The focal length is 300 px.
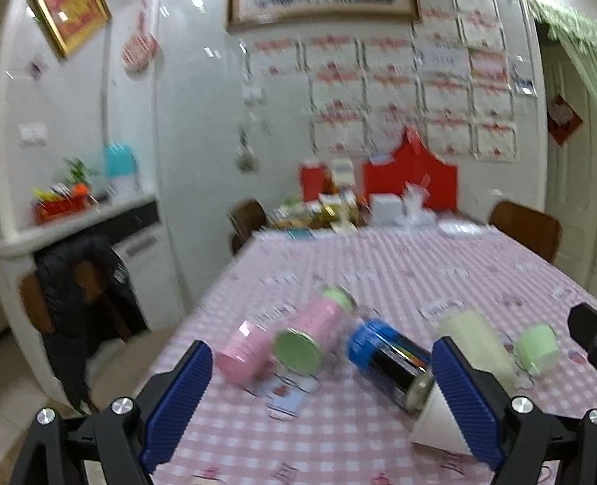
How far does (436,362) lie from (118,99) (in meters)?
1.890

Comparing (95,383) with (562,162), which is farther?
(562,162)

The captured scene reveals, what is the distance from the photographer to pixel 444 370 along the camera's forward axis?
9.4cm

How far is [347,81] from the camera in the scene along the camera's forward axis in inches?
50.59

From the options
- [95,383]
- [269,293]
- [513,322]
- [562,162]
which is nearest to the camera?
[513,322]

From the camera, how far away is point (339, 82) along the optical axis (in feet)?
4.239

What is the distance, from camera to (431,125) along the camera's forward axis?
4.249 feet

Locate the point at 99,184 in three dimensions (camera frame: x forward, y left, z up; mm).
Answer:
(1325, 1046, 313)

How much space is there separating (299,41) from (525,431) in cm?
157.8

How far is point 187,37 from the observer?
50.29 inches

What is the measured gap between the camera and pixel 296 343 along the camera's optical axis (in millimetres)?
348

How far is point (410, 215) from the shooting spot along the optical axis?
101.6 cm

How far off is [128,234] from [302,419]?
1.293m

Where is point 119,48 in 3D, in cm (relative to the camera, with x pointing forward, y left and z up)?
(127.6, 106.0, 113.7)

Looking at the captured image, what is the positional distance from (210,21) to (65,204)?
3.722 ft

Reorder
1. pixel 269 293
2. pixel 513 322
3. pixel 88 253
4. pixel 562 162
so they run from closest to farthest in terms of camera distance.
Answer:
pixel 513 322, pixel 269 293, pixel 88 253, pixel 562 162

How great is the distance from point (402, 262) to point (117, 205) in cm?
120.8

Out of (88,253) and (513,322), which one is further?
(88,253)

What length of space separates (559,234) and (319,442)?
962 mm

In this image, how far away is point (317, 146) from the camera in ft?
4.581

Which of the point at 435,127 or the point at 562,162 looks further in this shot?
the point at 562,162

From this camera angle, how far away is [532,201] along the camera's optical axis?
1323 mm

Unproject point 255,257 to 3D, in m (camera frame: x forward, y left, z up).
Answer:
(0.802, 0.114, -0.038)
